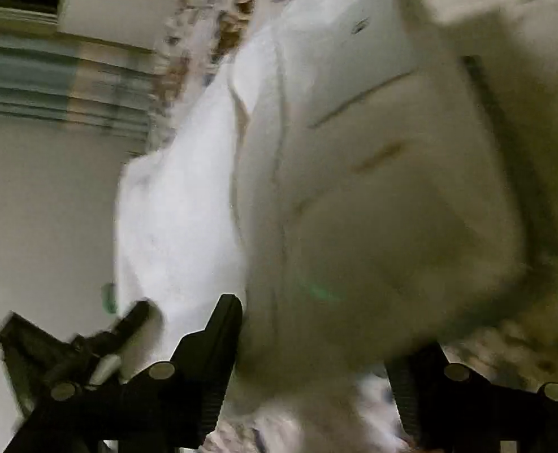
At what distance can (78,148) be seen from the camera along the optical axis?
5.923 ft

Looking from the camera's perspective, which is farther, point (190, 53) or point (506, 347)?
point (190, 53)

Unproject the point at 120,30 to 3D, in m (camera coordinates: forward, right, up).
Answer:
(1.330, -0.760, 0.901)

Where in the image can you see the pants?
[367, 147]

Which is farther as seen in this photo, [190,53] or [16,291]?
[16,291]

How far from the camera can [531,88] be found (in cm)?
17.6

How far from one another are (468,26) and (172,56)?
2.677ft

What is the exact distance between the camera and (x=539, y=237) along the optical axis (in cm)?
17.6

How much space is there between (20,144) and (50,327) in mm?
1033

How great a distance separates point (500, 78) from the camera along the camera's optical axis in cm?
19.4

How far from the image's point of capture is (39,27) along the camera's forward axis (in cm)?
120.5

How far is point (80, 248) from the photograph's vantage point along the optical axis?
1675 mm

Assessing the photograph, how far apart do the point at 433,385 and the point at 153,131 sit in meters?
0.950

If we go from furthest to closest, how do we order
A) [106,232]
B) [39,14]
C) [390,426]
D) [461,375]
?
[106,232] → [39,14] → [390,426] → [461,375]

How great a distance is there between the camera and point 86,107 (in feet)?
5.300

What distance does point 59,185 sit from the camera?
1687mm

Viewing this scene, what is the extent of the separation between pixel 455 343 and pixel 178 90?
0.750 meters

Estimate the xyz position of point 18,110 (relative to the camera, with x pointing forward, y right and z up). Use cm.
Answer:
(146.5, -146.3, 61.3)
